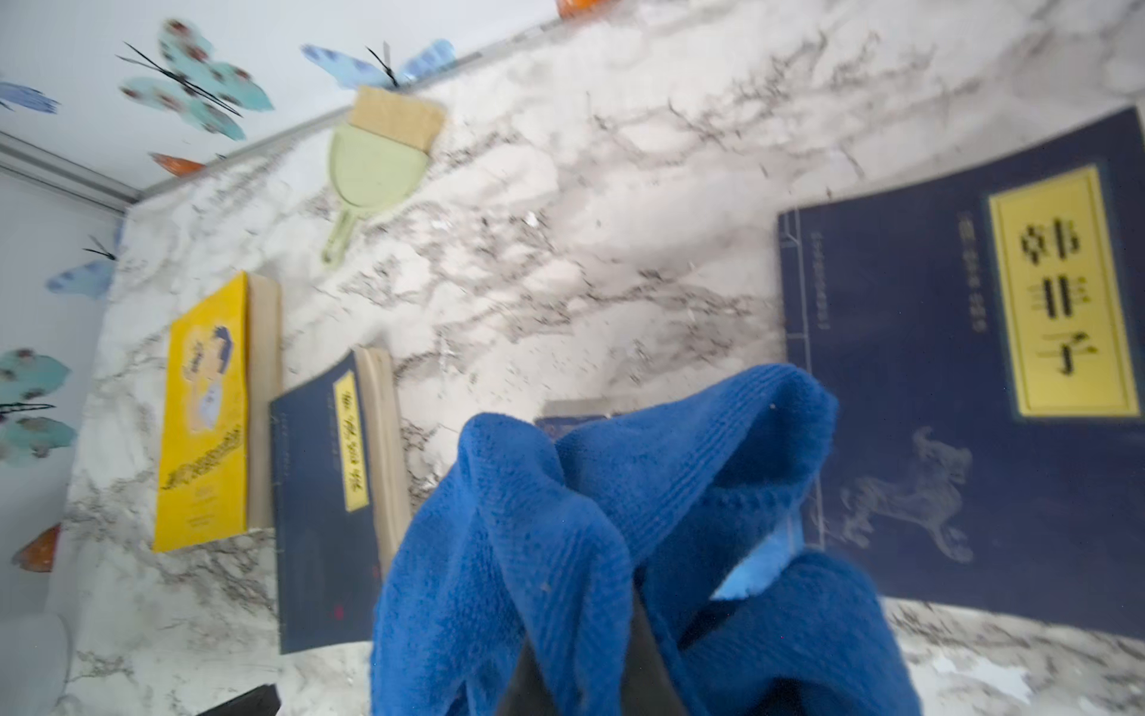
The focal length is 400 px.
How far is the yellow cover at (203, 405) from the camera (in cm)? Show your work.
Physical size ≈ 20.7 cm
Opposite edges: (199, 543), (207, 298)
Size in the image = √((207 − 199)² + (543 − 298)²) = 245 px
Distance from the camera = focal length × physical size ÷ size in the image = 400 × 20.7 ÷ 245 = 33.8 cm
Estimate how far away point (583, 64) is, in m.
0.31
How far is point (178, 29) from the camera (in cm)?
35.2
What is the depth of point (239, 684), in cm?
32.0
